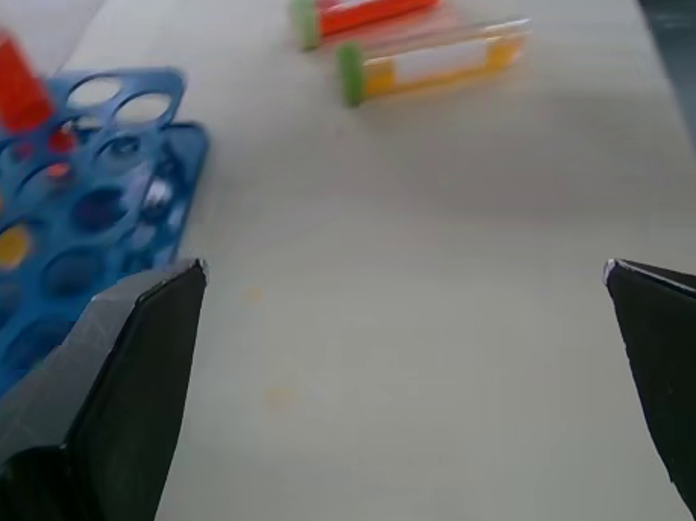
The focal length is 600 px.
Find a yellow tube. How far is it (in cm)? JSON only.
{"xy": [442, 58], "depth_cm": 34.5}
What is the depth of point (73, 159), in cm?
29.0
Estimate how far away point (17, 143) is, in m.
0.302
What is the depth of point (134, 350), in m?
0.071
